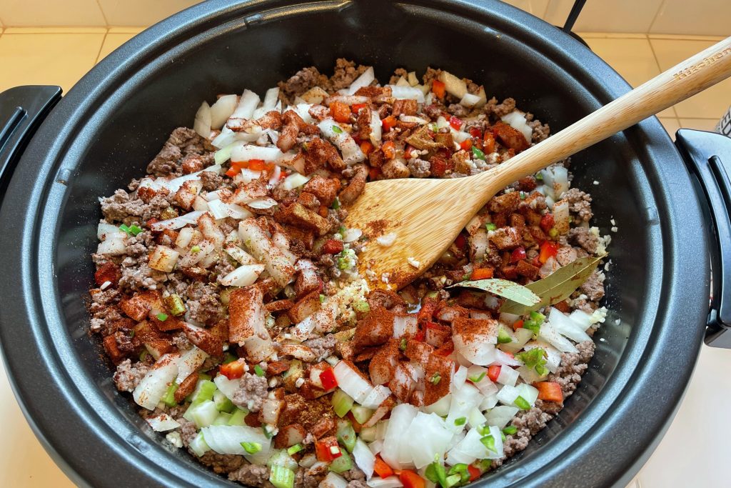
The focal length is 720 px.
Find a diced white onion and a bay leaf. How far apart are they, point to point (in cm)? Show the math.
Diced white onion: at (243, 275), depth ≈ 36.9 cm
Bay leaf: at (555, 285), depth ≈ 37.1 cm
Difference in the image plane ≈ 16.0 cm
Depth difference = 37.1 − 36.9 = 0.2 cm
Straight-line distance = √(difference in the image plane² + depth difference²) = √(16.0² + 0.2²) = 16.0 cm
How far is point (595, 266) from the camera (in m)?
0.379
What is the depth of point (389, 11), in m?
0.417
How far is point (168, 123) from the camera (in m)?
0.418
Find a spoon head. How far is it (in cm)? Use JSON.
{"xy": [409, 226], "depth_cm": 39.9}
